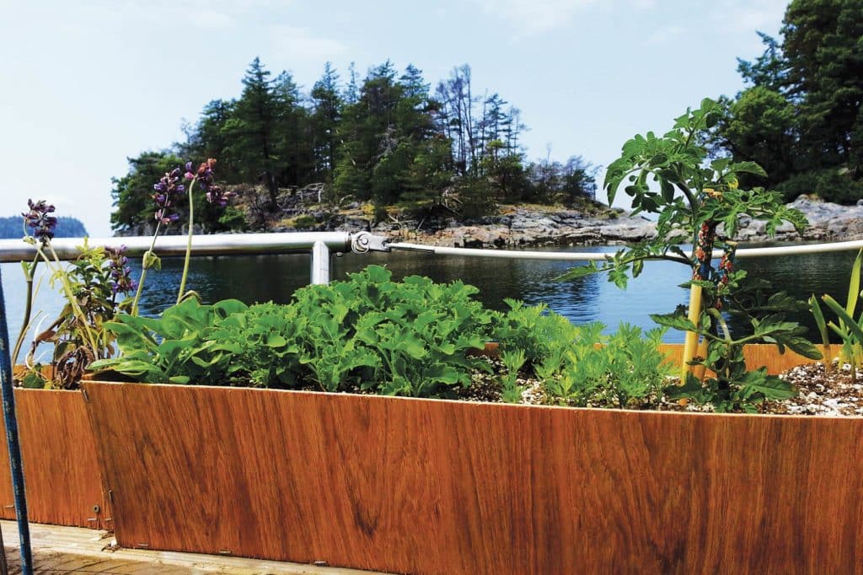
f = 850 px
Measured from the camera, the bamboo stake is 111.6 cm away.
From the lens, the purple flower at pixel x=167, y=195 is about 143.6 cm away.
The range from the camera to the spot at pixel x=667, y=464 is 95.1 cm.
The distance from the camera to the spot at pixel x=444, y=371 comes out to 106.0 cm.
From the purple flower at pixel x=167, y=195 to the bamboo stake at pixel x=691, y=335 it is 88.0 cm.
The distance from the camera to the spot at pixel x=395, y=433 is 101.1 cm.
